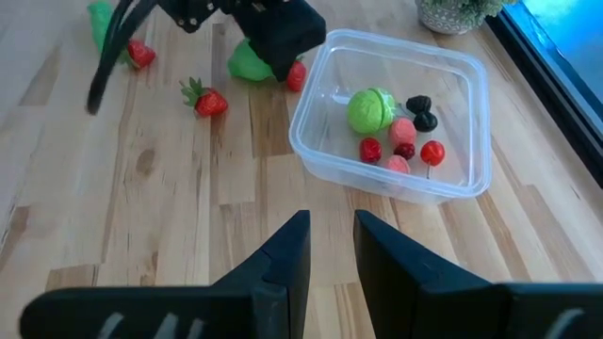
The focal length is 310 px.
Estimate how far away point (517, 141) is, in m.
0.348
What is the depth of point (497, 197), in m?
0.312
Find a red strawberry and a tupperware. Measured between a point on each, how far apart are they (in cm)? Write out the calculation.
Red strawberry: pixel (141, 53), depth ≈ 36.1 cm
Tupperware: pixel (365, 60), depth ≈ 35.0 cm
Difference across the image ≈ 26.2 cm
Depth difference = 36.1 − 35.0 = 1.1 cm
Distance = √(difference across the image² + depth difference²) = √(26.2² + 1.1²) = 26.2 cm
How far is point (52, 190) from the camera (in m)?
0.291
